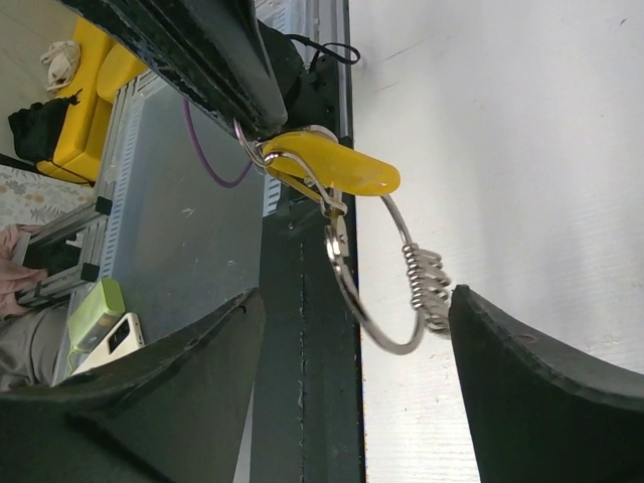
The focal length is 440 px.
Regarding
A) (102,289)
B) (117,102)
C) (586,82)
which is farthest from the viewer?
(117,102)

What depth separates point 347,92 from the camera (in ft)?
1.722

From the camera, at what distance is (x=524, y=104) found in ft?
1.240

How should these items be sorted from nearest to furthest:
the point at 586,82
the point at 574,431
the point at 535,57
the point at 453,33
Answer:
the point at 574,431, the point at 586,82, the point at 535,57, the point at 453,33

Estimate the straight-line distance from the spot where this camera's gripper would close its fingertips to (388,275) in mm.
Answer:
266

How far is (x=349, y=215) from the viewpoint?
46.3cm

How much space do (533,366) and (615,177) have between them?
0.308 metres

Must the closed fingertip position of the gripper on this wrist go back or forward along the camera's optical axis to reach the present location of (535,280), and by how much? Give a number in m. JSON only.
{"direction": "forward", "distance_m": 0.177}

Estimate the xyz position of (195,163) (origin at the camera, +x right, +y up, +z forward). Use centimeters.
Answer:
(-19.2, 12.0, 68.6)

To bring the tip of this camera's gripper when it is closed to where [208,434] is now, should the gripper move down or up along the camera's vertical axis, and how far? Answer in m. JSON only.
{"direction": "down", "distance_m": 0.023}

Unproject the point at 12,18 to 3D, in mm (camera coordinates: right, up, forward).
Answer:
(-1686, 1222, 2532)

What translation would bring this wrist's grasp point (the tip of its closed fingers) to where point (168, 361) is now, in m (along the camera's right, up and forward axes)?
(-0.041, -0.004, -0.063)

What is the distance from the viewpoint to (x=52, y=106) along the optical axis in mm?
2366

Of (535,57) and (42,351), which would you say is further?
(42,351)

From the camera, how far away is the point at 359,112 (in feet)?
1.648

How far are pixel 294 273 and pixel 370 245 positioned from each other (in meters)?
0.099

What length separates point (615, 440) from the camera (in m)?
0.050

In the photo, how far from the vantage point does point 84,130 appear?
2.280m

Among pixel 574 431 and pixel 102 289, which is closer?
pixel 574 431

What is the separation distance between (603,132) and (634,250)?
10.1 centimetres

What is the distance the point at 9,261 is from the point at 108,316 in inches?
15.48

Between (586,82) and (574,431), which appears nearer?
(574,431)

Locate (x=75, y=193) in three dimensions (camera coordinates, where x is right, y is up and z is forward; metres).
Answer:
(-1.290, 0.252, 2.401)

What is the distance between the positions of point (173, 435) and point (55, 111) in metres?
2.748

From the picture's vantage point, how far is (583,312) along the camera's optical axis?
0.977 ft

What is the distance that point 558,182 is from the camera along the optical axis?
337 millimetres

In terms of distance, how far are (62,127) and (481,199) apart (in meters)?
2.551
